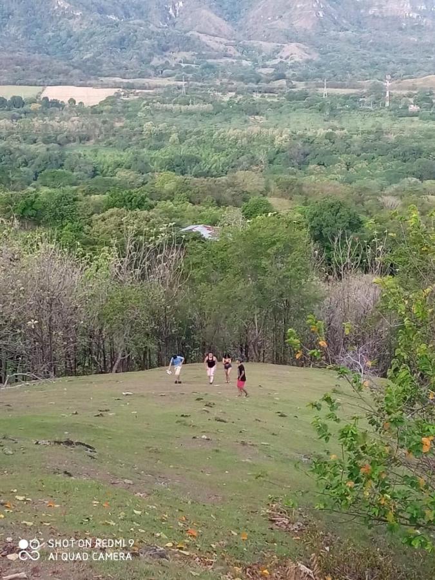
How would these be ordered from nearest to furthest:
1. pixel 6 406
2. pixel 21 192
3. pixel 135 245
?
pixel 6 406
pixel 135 245
pixel 21 192

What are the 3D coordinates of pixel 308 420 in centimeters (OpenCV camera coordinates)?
(315, 453, 2408)

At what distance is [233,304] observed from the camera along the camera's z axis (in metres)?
40.4

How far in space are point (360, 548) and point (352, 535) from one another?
43.7 inches

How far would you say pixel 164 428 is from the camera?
19734 mm

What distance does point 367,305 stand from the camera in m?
42.9

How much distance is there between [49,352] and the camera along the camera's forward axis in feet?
120

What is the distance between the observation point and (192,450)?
17875 millimetres

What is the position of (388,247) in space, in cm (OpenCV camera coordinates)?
(1169, -288, 4731)

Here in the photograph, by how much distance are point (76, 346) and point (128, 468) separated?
24895mm

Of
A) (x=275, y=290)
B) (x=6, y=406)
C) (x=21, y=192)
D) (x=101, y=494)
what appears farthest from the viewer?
(x=21, y=192)

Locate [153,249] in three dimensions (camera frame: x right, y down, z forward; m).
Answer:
(-4.85, -3.11, 52.78)

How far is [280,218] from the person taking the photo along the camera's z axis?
42.3 metres

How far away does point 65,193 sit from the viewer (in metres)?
71.4

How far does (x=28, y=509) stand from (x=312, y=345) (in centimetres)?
3415

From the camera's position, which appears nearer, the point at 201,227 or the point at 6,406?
the point at 6,406

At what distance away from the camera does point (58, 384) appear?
2878cm

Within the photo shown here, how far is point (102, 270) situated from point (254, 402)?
18269 mm

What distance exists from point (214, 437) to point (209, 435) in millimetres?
185

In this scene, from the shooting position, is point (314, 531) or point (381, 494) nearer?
point (381, 494)

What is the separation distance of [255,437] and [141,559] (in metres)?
9.91

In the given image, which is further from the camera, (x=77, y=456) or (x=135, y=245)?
(x=135, y=245)

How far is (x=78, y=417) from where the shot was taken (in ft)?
64.6
